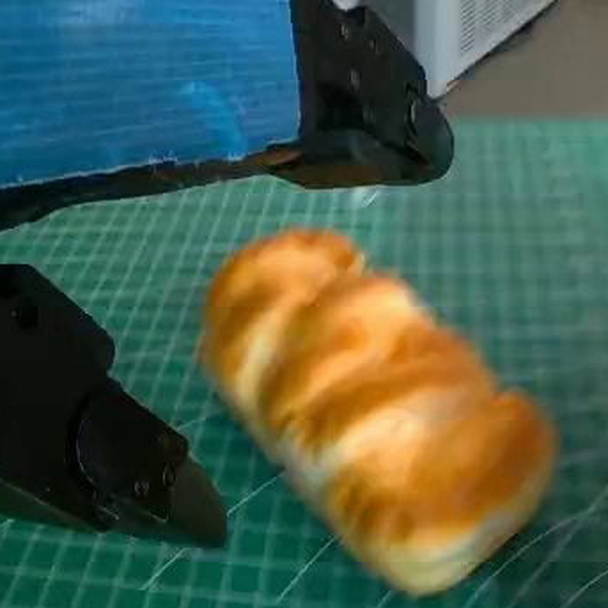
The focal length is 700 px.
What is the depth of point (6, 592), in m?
0.188
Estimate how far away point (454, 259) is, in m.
0.270
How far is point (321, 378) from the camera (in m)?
0.169
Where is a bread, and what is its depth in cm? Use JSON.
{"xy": [373, 403], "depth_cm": 16.0}
